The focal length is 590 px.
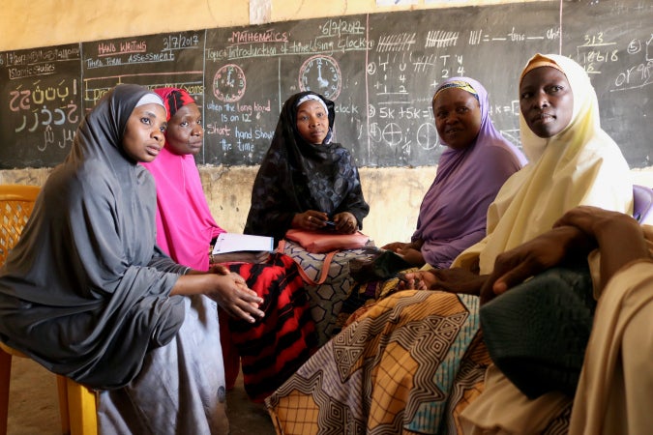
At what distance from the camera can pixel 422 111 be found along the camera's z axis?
4.93 metres

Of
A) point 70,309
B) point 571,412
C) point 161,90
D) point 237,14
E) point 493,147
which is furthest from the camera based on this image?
point 237,14

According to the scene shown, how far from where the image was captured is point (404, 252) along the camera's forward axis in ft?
8.82

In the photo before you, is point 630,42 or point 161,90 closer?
point 161,90

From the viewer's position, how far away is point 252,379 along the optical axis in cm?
247

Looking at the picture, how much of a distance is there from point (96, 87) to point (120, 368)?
15.7 ft

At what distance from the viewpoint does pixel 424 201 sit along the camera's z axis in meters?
2.81

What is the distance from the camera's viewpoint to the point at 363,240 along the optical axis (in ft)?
9.45

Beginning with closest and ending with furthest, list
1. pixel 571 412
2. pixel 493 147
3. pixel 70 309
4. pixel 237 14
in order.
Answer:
pixel 571 412
pixel 70 309
pixel 493 147
pixel 237 14

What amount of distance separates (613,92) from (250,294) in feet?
11.7

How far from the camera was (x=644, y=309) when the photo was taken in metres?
0.92

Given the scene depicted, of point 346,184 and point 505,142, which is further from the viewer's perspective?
point 346,184

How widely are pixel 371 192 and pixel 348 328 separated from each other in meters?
3.39

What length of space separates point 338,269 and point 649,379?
182cm

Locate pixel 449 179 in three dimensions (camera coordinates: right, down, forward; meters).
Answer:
(0.55, -0.17, 2.65)

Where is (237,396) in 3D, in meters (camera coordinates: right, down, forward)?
(-0.41, 0.83, 2.73)

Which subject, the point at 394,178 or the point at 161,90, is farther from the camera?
the point at 394,178

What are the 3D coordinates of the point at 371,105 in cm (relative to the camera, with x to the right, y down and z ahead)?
(38, -95, 505)

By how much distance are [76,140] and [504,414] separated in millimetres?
1622

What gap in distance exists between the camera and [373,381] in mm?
1619

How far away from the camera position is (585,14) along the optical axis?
4.38 m

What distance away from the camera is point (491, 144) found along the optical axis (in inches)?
97.0

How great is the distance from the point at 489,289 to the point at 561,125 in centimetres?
84
